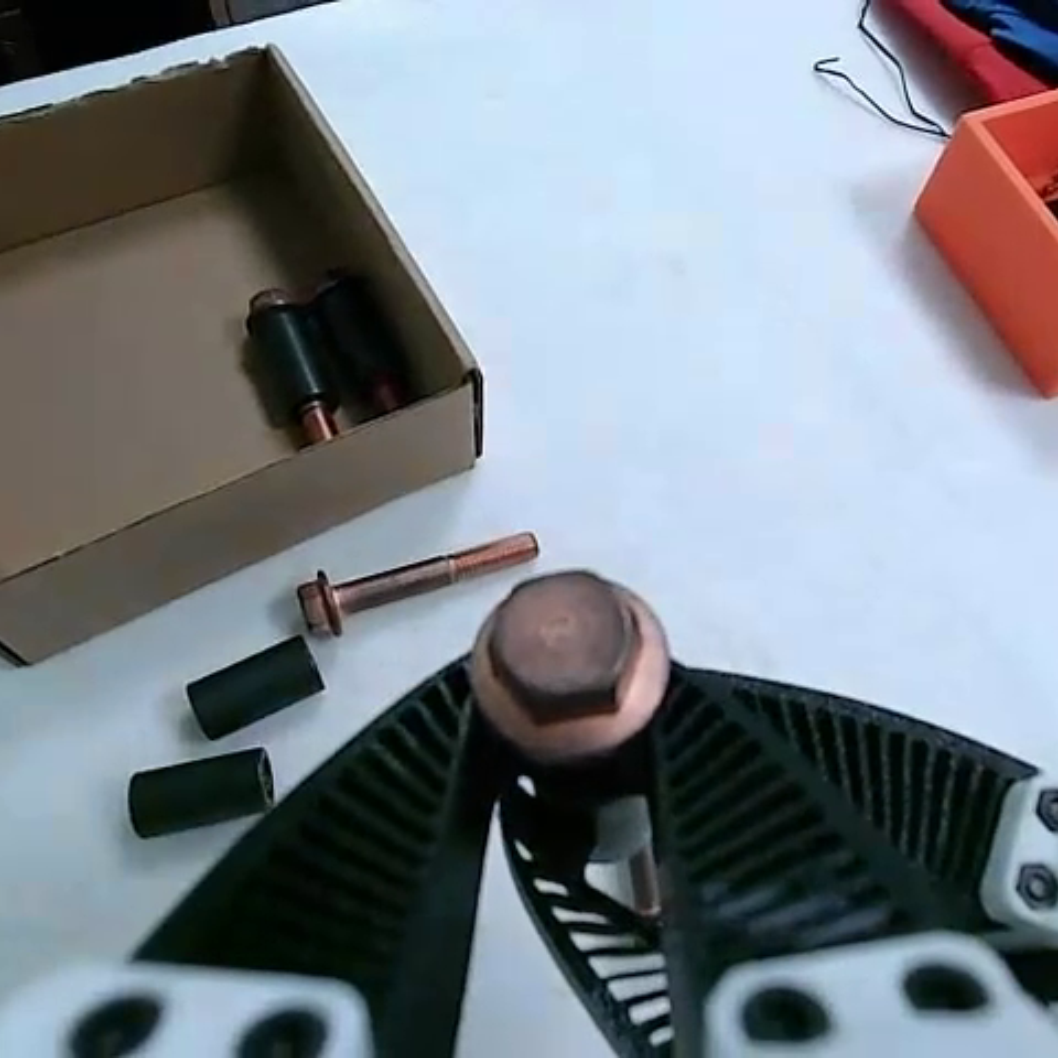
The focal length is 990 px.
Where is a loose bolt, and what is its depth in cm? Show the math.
Pixel: (422, 578)
Endpoints: (302, 610), (507, 568)
Span in the image = √((507 − 302)² + (610 − 568)²) = 209 px
Real span ≈ 6.4 cm
Distance from the camera = focal length × real span / span in the image = 990 × 6.4 / 209 = 30.3 cm
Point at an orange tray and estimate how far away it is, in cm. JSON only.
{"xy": [1015, 265], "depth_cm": 37.1}
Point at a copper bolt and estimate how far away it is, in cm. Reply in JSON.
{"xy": [569, 657], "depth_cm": 11.2}
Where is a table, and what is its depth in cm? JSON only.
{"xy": [750, 441], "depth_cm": 35.5}
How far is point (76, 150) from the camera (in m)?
0.334
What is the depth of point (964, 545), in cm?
34.7
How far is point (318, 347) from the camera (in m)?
0.333
